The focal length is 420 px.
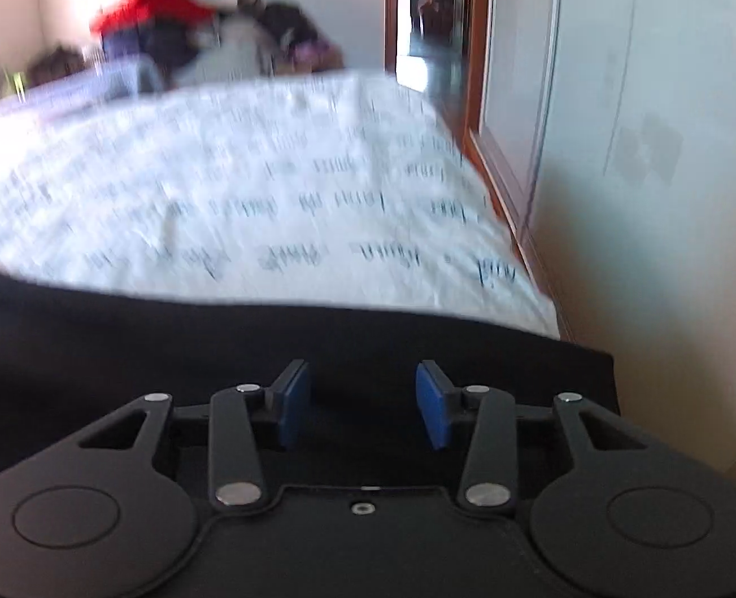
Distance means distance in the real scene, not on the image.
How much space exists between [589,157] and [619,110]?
12.2cm

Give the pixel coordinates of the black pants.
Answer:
[136, 350]

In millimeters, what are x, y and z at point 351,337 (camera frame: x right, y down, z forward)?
(-7, 18, 191)

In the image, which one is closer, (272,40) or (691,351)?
(691,351)

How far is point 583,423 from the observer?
7.5 cm

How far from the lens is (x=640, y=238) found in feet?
1.493

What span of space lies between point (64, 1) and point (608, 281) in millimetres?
3519

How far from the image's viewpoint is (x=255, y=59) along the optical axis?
184.5cm

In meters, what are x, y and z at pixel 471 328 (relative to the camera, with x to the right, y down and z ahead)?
(0.048, 0.014, 0.194)

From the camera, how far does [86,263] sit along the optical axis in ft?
0.867

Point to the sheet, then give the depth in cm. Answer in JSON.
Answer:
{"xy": [249, 204], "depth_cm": 30.5}

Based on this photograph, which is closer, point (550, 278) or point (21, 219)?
point (21, 219)

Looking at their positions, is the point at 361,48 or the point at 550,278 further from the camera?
the point at 361,48

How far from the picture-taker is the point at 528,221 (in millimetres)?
924

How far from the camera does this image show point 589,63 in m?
0.531

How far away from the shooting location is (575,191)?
0.656 m

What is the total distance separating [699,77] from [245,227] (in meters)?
0.465

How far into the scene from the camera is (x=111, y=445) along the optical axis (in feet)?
0.228

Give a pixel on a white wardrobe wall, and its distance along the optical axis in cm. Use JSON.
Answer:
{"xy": [673, 136], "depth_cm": 35.9}

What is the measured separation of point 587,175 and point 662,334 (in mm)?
310
